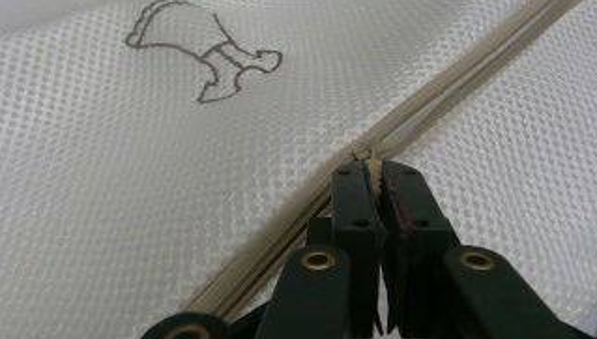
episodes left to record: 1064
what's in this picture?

A dark gripper is at a beige zipper on white mesh fabric that has a dark outline drawing on it.

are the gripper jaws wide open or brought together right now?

The jaws are brought close together.

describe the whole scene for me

White mesh fabric fills most of the view, with a beige zipper running diagonally across it. A dark gripper with brass-coloured rings reaches in from the bottom, its tips together at the zipper. A dark outline drawing is on the fabric at the upper left.

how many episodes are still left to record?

1064 episodes

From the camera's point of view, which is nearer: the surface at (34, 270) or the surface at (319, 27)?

surface at (34, 270)

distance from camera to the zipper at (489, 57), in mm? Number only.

173

